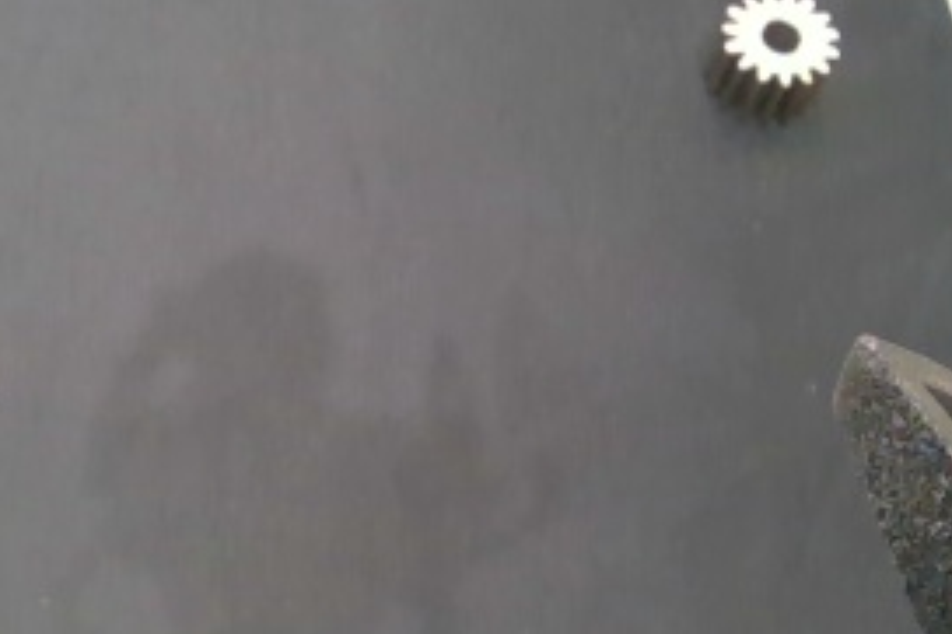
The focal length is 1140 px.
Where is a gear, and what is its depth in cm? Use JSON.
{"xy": [782, 36], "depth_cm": 42.7}
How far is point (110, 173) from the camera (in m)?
0.430
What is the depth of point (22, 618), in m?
0.375
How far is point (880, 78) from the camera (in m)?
0.444
